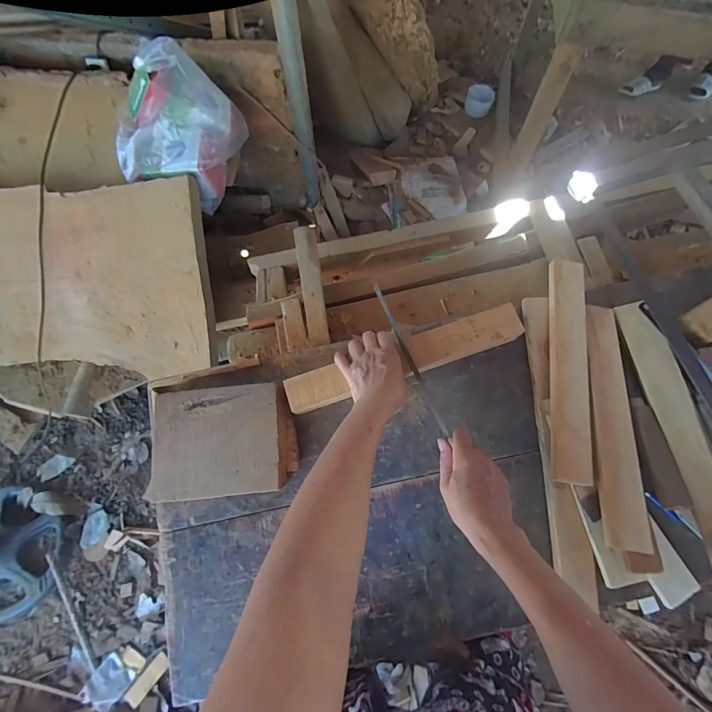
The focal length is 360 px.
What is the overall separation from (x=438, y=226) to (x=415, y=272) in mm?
147

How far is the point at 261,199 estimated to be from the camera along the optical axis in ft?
4.69

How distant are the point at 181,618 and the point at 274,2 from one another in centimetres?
127.4

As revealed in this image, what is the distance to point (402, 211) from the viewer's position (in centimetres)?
145.7

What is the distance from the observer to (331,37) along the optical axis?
1081mm

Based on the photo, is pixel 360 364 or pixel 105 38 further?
pixel 105 38

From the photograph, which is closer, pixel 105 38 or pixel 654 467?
pixel 654 467

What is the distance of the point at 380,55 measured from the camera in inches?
51.66

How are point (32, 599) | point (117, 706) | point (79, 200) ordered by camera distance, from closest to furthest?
point (79, 200) → point (117, 706) → point (32, 599)

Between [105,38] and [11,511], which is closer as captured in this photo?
[105,38]

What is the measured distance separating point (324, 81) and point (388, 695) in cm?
191.9

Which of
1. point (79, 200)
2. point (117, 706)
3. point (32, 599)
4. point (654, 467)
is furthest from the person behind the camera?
point (32, 599)

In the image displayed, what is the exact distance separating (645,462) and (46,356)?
1430 millimetres

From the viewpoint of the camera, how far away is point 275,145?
4.011ft

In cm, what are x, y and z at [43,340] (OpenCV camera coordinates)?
(-91.3, -4.6, 105.5)

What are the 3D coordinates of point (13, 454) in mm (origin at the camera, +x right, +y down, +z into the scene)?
(-1186, 340, 1250)

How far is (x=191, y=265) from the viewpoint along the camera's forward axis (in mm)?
923

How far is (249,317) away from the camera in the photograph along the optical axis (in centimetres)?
66.5

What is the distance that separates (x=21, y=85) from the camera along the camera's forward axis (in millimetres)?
979

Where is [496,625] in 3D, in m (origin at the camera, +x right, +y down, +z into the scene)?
(0.178, 0.341, 0.456)

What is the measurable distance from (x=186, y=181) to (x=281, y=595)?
0.94 metres

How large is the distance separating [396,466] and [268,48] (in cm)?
115.6

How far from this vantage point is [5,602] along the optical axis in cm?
113.0
